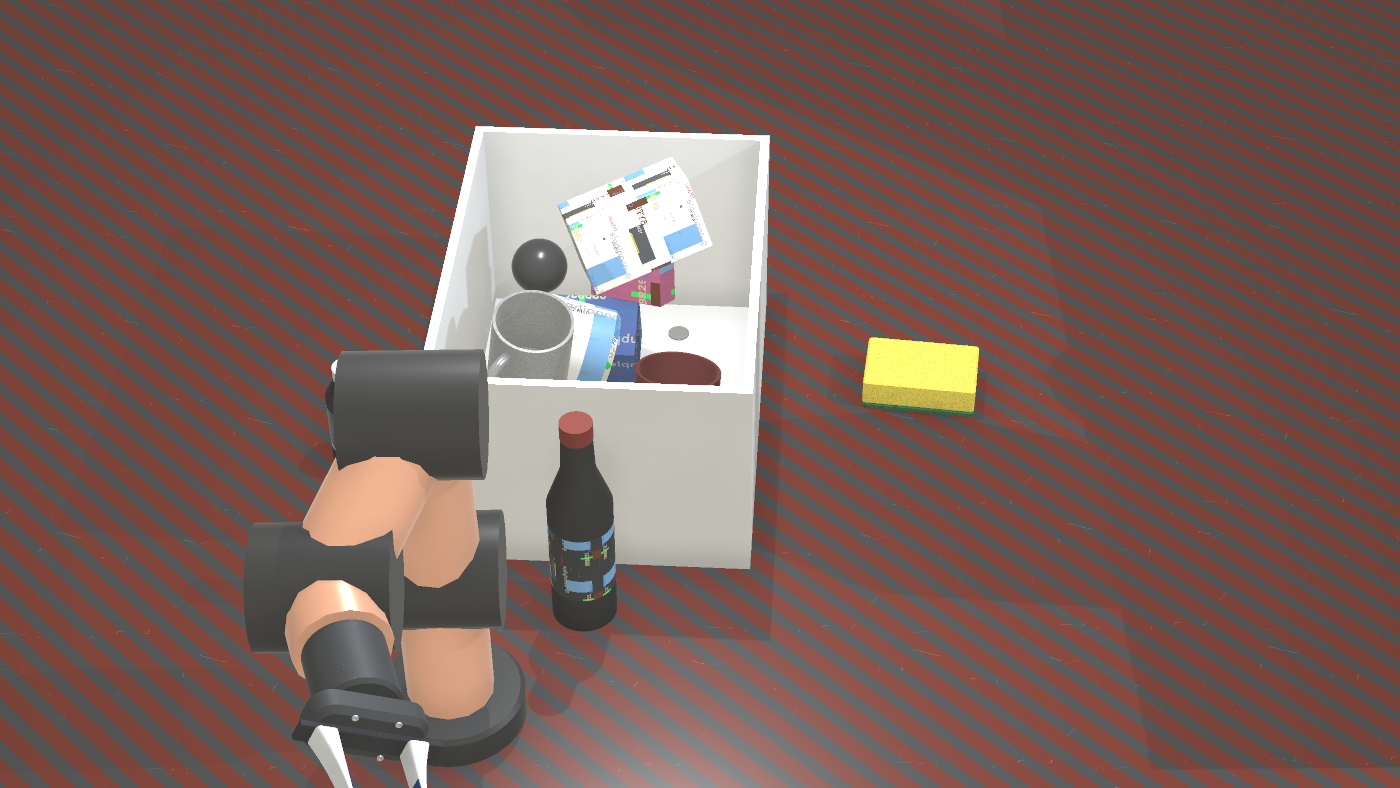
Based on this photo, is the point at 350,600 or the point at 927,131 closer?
the point at 350,600

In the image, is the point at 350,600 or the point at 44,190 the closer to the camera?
the point at 350,600

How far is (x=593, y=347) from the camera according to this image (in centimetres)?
226.1

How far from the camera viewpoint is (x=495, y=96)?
9.238ft

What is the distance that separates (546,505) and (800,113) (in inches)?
34.26

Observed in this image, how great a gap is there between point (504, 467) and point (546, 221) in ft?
1.283

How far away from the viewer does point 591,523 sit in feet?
6.768

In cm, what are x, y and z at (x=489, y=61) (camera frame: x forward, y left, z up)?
(287.4, 25.9, 40.9)

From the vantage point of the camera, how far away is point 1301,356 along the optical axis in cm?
244.5

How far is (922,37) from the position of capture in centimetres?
291.3

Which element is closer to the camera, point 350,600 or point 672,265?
point 350,600

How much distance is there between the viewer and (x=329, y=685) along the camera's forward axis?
1660 millimetres

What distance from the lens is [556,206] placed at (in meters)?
2.431

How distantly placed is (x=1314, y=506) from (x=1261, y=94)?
28.41 inches

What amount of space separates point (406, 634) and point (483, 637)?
2.60 inches

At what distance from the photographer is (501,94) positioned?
2.819 meters

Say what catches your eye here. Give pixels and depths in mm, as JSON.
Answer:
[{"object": "sponge", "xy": [920, 377], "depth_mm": 2367}, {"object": "ball", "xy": [539, 265], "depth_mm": 2348}]

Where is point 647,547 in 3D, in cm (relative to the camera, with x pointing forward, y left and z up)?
(220.0, 4.9, -14.5)
